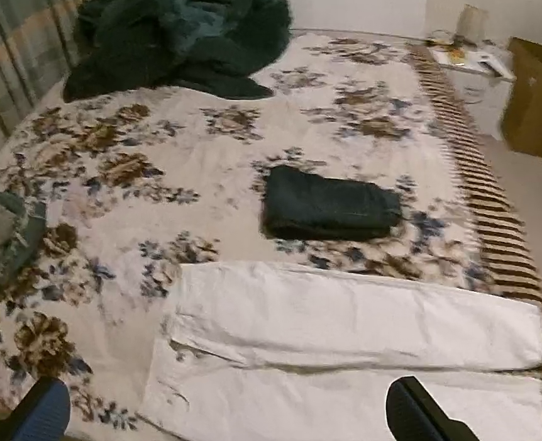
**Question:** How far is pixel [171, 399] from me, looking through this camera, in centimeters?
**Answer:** I'd estimate 66.5 cm.

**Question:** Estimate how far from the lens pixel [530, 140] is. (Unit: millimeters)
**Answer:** It's about 1756 mm away.

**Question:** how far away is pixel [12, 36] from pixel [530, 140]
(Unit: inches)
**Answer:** 104.2 in or so.

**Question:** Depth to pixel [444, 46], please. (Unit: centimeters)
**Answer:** Roughly 175.7 cm from the viewpoint.

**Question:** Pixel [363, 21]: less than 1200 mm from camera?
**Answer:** nope

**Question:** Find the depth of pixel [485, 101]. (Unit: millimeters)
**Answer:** Close to 1692 mm.

